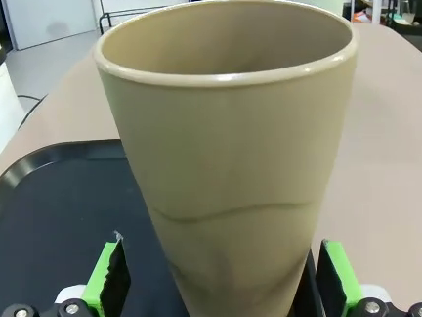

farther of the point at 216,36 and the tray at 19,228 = the tray at 19,228
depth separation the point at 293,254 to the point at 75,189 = 6 inches
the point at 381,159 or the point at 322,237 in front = the point at 322,237
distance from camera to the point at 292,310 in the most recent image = 8 inches
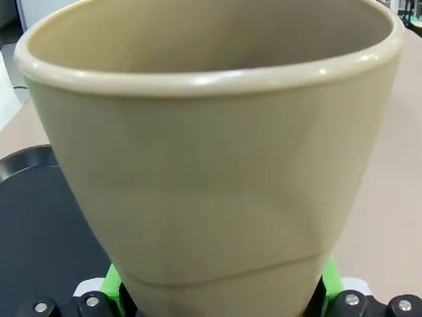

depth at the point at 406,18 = 85 inches
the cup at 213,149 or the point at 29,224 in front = the cup at 213,149
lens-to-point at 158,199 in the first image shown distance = 4 inches
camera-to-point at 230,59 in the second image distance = 4 inches
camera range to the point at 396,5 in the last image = 86 inches
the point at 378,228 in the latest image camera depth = 9 inches
